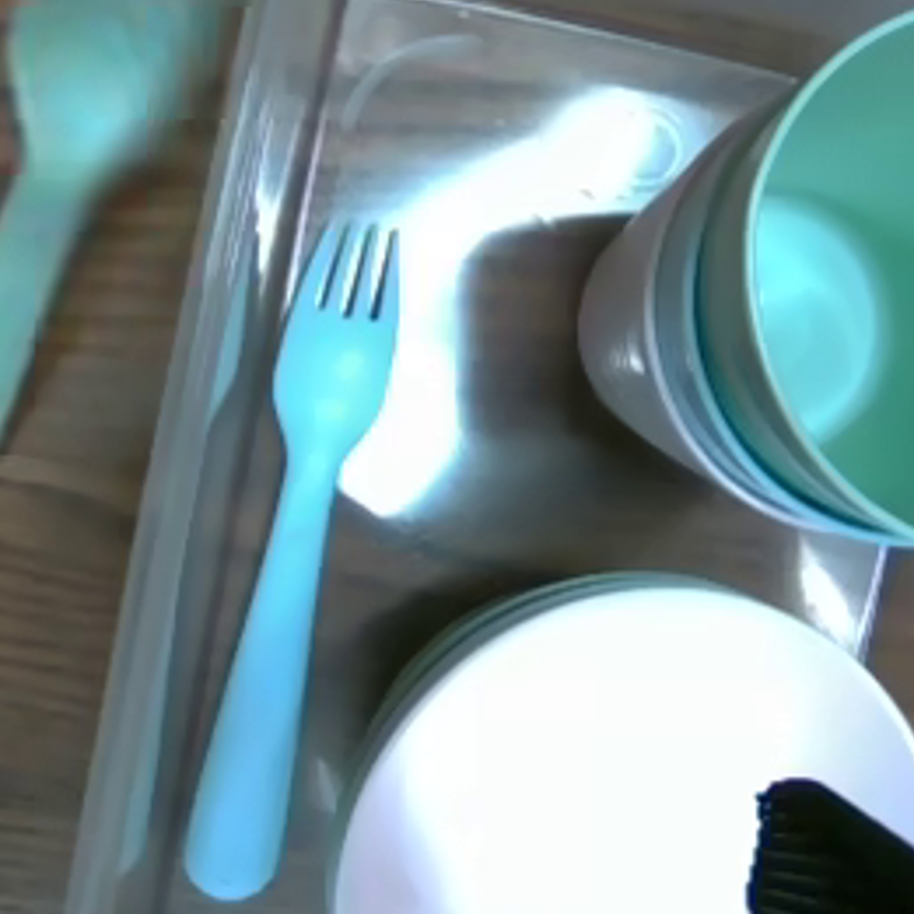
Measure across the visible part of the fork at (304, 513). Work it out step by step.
Physical size: about 15.7 cm
Edge pixels: (228, 897), (363, 220)
Apparent size = sqrt((363 - 228)^2 + (897 - 220)^2) = 690 px
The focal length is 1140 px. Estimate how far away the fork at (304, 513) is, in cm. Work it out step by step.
Depth = focal length * physical size / apparent size = 1140 * 15.7 / 690 = 25.9 cm
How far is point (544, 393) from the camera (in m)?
0.275
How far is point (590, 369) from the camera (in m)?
0.267
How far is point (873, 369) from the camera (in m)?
0.254
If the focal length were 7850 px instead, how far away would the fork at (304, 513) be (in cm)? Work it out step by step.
Depth = focal length * physical size / apparent size = 7850 * 15.7 / 690 = 178.6 cm
